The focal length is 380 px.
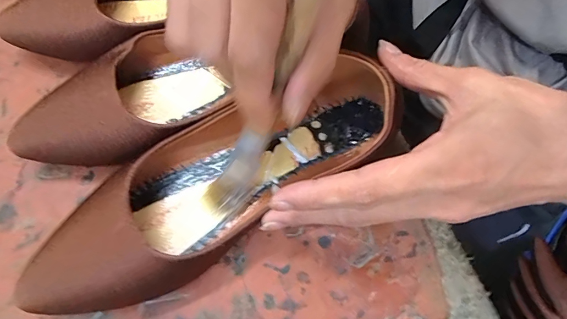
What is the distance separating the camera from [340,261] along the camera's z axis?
9.53 inches

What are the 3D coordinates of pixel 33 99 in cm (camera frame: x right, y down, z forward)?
(-18.8, -4.6, 29.8)

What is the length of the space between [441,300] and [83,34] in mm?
301

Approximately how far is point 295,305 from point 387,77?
14.9 centimetres

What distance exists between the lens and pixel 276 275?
0.788 ft

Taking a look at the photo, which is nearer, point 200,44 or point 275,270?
point 200,44

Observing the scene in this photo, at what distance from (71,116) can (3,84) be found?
10.2 centimetres

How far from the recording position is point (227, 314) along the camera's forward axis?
232mm

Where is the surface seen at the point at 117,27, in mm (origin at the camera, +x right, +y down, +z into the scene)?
(-117, -94, 275)

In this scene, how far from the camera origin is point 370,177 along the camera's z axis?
6.75 inches

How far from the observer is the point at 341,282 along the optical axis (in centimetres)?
23.7

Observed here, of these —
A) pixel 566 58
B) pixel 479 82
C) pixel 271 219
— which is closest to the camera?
pixel 479 82

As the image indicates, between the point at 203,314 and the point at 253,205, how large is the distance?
0.238ft

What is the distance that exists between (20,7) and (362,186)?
28.5 centimetres

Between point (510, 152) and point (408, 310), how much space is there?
0.381 feet

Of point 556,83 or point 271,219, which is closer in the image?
point 271,219

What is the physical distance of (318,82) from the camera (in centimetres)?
18.3

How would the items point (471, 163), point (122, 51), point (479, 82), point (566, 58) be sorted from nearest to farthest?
point (471, 163), point (479, 82), point (122, 51), point (566, 58)

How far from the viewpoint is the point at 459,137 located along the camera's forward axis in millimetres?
168

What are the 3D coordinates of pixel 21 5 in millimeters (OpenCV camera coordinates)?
(-191, -113, 290)

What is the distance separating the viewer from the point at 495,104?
0.591ft

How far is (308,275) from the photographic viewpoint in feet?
0.788
